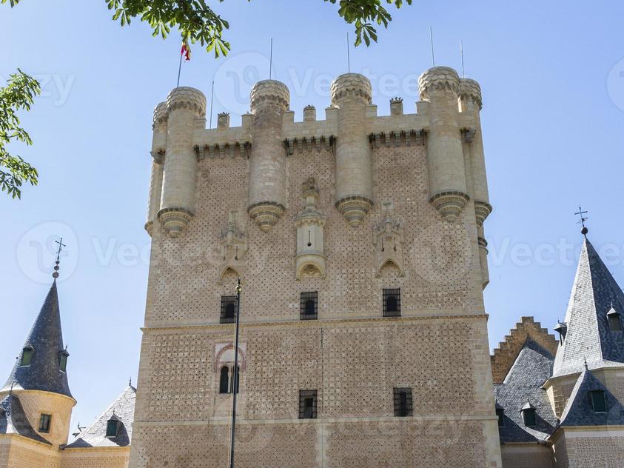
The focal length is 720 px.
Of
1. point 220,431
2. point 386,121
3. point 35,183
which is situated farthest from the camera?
point 386,121

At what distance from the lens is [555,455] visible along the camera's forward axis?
27.1 meters

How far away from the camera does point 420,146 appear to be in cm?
2957

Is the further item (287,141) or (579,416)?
(287,141)

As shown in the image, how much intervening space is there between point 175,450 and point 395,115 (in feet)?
52.0

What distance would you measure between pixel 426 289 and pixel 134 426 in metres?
11.9

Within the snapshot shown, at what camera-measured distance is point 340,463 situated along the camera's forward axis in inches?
955

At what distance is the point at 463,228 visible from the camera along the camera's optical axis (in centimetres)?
2780

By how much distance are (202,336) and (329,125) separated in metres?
10.1

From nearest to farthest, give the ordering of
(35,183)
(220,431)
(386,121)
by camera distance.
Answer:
(35,183)
(220,431)
(386,121)

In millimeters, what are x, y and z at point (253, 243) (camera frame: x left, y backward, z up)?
(2304, -28339, -408)

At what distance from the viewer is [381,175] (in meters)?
29.3

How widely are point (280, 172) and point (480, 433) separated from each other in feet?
41.7

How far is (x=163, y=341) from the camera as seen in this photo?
2690 centimetres

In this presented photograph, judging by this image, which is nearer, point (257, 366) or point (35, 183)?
point (35, 183)

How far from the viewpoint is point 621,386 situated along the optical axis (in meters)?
28.3

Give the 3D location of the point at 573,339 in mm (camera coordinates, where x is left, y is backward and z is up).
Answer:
(-11230, -31007, -4552)

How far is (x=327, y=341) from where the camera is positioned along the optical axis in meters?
26.2

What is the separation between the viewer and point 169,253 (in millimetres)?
28597

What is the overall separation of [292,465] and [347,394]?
123 inches

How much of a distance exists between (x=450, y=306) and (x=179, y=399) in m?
10.5

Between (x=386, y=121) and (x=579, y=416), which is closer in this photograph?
(x=579, y=416)

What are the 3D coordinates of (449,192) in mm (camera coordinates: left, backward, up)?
(-5241, -27708, 1571)
